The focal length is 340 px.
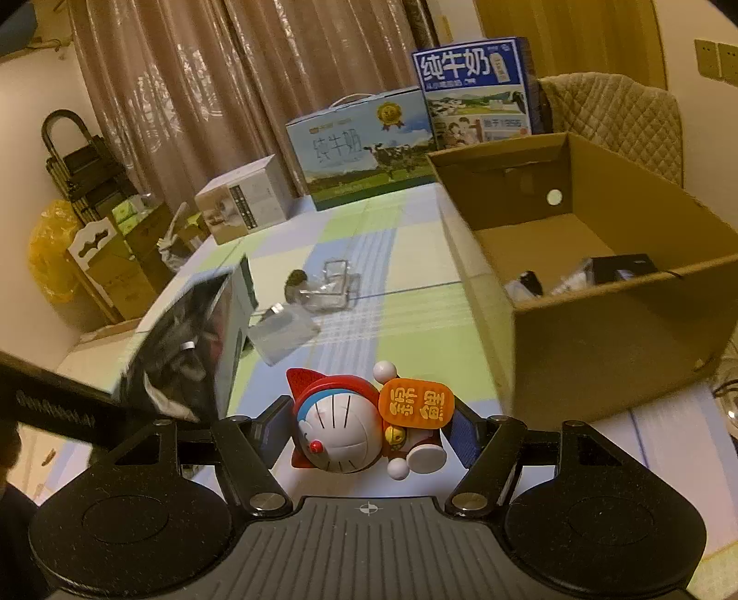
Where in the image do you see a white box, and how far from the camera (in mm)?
(245, 199), 674 mm

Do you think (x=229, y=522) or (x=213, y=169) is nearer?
(x=229, y=522)

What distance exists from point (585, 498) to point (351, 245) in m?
0.52

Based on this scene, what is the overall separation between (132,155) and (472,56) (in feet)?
6.35

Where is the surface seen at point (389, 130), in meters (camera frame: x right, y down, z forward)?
(0.043, -0.361, 0.588)

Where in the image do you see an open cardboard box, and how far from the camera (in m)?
(600,296), 0.144 m

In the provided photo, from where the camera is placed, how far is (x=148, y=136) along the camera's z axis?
4.679 ft

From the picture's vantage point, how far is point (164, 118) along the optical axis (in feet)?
4.45

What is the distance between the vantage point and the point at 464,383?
28.9 centimetres

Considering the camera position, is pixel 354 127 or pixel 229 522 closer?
pixel 229 522

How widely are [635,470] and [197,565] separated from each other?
89mm

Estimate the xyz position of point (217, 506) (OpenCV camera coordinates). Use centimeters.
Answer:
(-2.8, 3.4, 5.3)

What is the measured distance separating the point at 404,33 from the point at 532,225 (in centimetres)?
120.0

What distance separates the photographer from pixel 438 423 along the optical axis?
11.8cm

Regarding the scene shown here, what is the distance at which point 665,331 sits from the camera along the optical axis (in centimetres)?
15.7

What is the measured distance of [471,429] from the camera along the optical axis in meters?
0.10

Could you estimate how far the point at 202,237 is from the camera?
1.17 meters

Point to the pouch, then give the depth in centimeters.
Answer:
(194, 342), 15.3 centimeters

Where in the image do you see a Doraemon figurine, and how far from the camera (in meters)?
[351, 425], 0.117 meters

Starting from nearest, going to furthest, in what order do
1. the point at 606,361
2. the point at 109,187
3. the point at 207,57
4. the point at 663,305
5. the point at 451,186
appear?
the point at 663,305
the point at 606,361
the point at 451,186
the point at 207,57
the point at 109,187

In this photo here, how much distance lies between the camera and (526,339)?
0.16m
